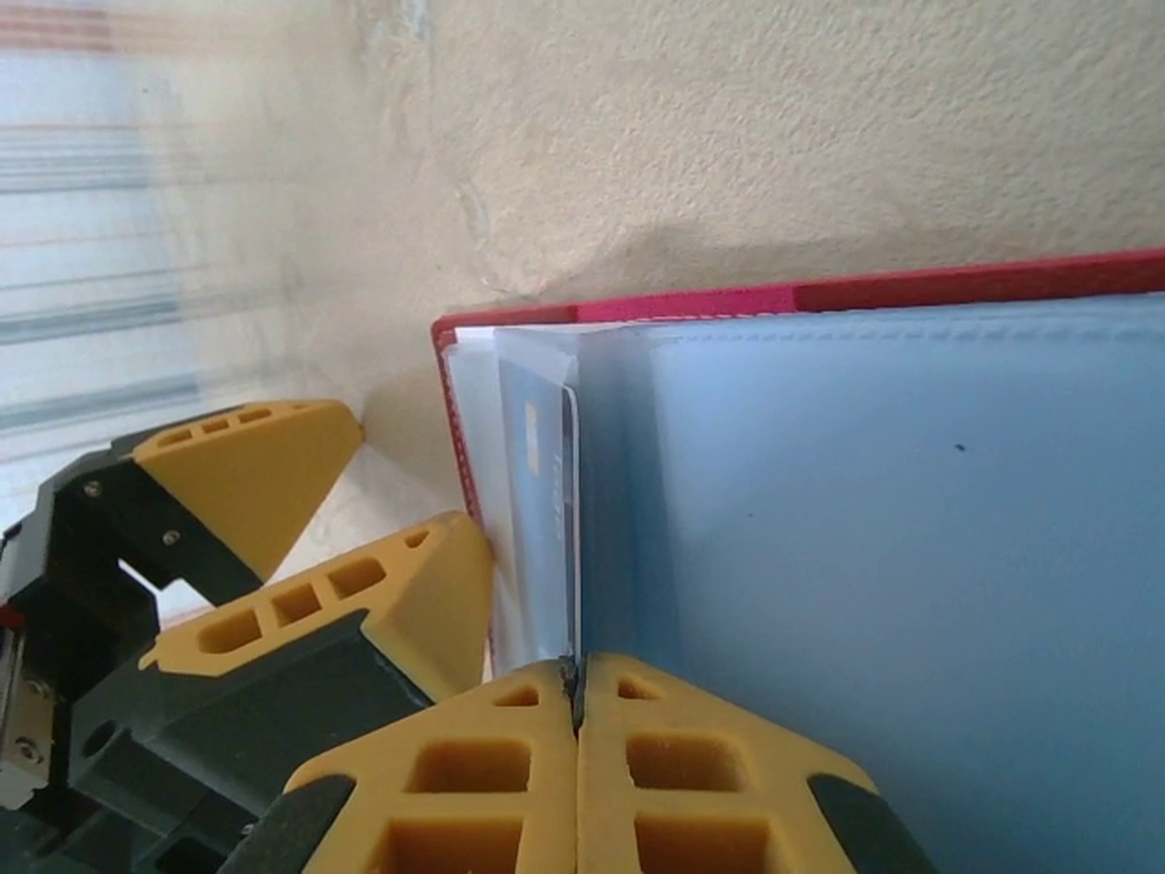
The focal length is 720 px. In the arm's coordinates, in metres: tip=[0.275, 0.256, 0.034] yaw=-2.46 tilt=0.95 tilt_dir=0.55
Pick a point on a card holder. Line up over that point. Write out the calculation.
Card holder: at (874, 548)
Going straight down, the gripper lands at: (700, 634)
Gap right in the picture ≈ 0.025 m
Gap up in the picture ≈ 0.026 m
Picture right, in the arm's axes = (cos(yaw), sin(yaw)) = (cos(-2.46), sin(-2.46)) = (-0.777, -0.630)
Picture up, in the arm's axes = (-sin(yaw), cos(yaw)) = (0.630, -0.777)
Move = gap right · picture right + gap up · picture up = 0.025 · (-0.777, -0.630) + 0.026 · (0.630, -0.777) = (-0.003, -0.036) m
Target = tip + move = (0.275, 0.256) + (-0.003, -0.036) = (0.272, 0.220) m
Distance to move = √((-0.003)² + (-0.036)²) = 0.036 m
Already lined up (within 0.02 m)? 0.036 ≥ 0.02, so no
